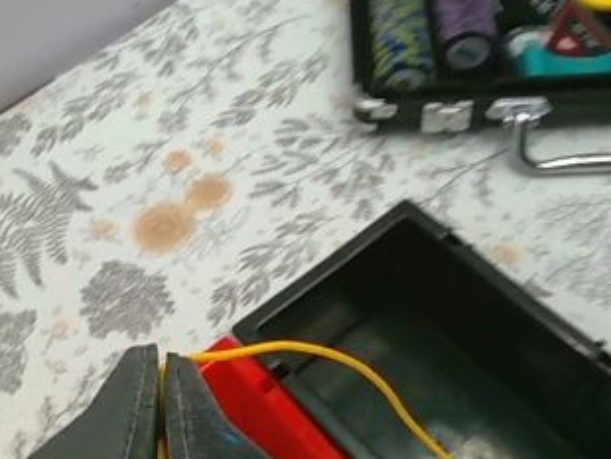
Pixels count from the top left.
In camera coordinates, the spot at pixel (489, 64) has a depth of 55.8 cm.
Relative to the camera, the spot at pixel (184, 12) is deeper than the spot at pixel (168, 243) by 13.7 cm.
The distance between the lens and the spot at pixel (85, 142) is 56.1 cm.
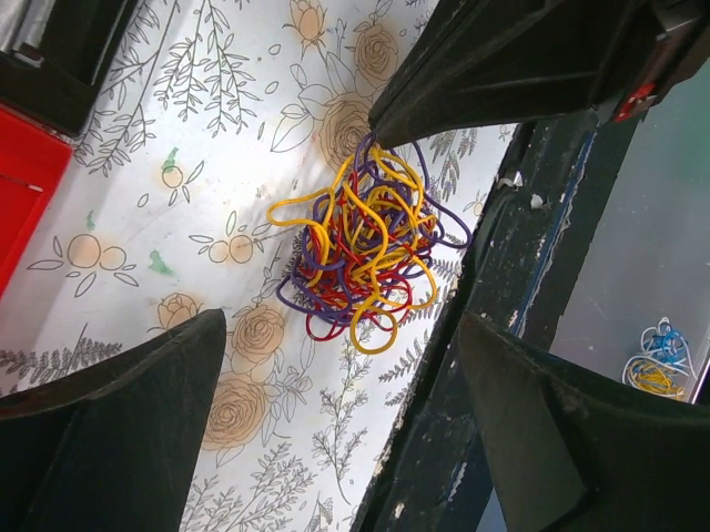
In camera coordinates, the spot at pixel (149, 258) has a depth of 17.4 cm.
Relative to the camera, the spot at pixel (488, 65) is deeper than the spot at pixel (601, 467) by 7.8 cm.
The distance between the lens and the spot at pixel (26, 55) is 10.3 cm.
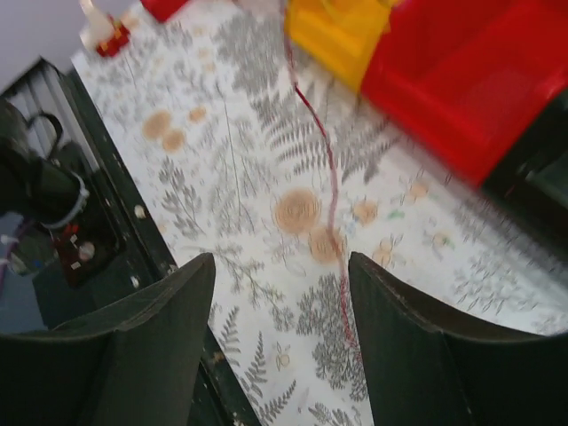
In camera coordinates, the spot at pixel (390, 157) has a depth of 28.2 cm.
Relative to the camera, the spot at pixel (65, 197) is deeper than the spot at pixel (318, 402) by 12.9 cm.
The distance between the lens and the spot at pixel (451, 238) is 24.3 cm.
